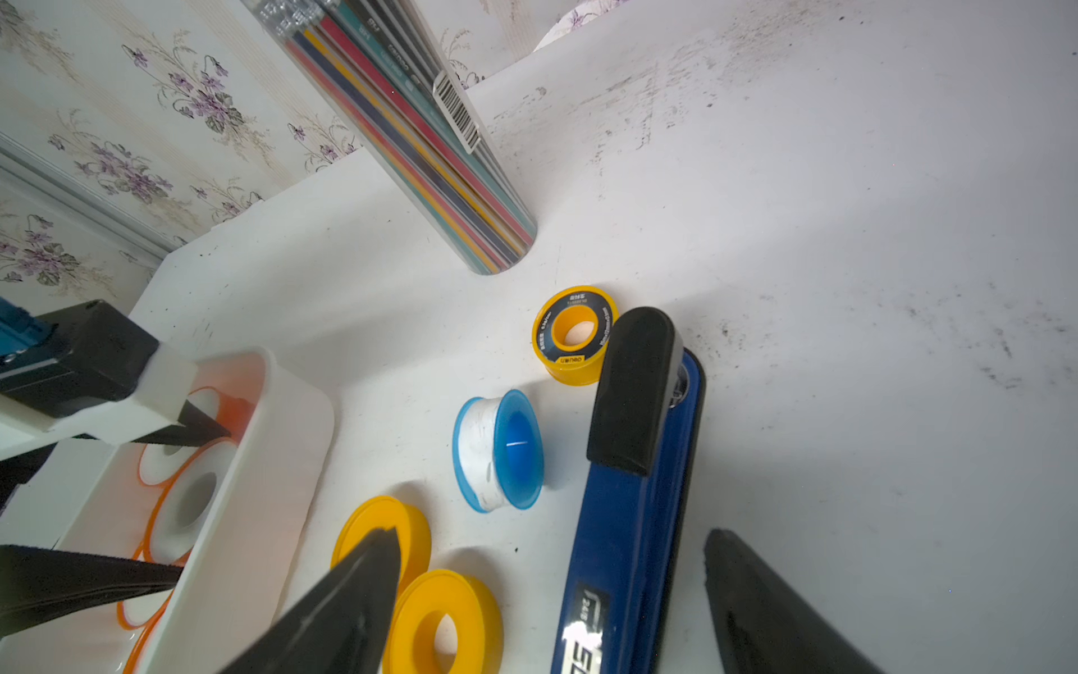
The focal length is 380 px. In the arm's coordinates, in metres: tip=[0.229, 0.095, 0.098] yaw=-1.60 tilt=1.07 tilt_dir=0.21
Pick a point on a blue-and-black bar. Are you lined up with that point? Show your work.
Blue-and-black bar: at (631, 496)
Spot straight below the gripper: (602, 562)
Error right in the image ~ 0.013 m
Error up in the image ~ 0.019 m
Image right, in the arm's axes = (cos(yaw), sin(yaw)) = (cos(-1.60), sin(-1.60)) = (-0.029, -1.000)
Image up, in the arm's axes = (-sin(yaw), cos(yaw)) = (1.000, -0.029)
Move = error right * image right + error up * image up = 0.013 * (-0.029, -1.000) + 0.019 * (1.000, -0.029) = (0.019, -0.014) m
Target = tip + move = (0.229, 0.095) + (0.019, -0.014) = (0.248, 0.081) m
Length of the move = sqrt(0.019**2 + (-0.014)**2) = 0.024 m
Lined up (within 0.02 m)? 0.024 >= 0.02, so no
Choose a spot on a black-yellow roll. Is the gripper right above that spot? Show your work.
Black-yellow roll: at (575, 335)
Spot straight below the gripper: (602, 562)
Error right in the image ~ -0.017 m
Error up in the image ~ 0.113 m
Image right, in the arm's axes = (cos(yaw), sin(yaw)) = (cos(-1.60), sin(-1.60)) = (-0.029, -1.000)
Image up, in the arm's axes = (-sin(yaw), cos(yaw)) = (1.000, -0.029)
Move = error right * image right + error up * image up = -0.017 * (-0.029, -1.000) + 0.113 * (1.000, -0.029) = (0.113, 0.014) m
Target = tip + move = (0.229, 0.095) + (0.113, 0.014) = (0.342, 0.109) m
Length of the move = sqrt(0.113**2 + 0.014**2) = 0.114 m
Lined up (within 0.02 m)? 0.114 >= 0.02, so no
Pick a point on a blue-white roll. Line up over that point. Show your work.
Blue-white roll: at (496, 449)
Spot straight below the gripper: (602, 562)
Error right in the image ~ -0.044 m
Error up in the image ~ 0.042 m
Image right, in the arm's axes = (cos(yaw), sin(yaw)) = (cos(-1.60), sin(-1.60)) = (-0.029, -1.000)
Image up, in the arm's axes = (-sin(yaw), cos(yaw)) = (1.000, -0.029)
Move = error right * image right + error up * image up = -0.044 * (-0.029, -1.000) + 0.042 * (1.000, -0.029) = (0.043, 0.043) m
Target = tip + move = (0.229, 0.095) + (0.043, 0.043) = (0.272, 0.138) m
Length of the move = sqrt(0.043**2 + 0.043**2) = 0.061 m
Lined up before moving (within 0.02 m)? 0.061 >= 0.02, so no
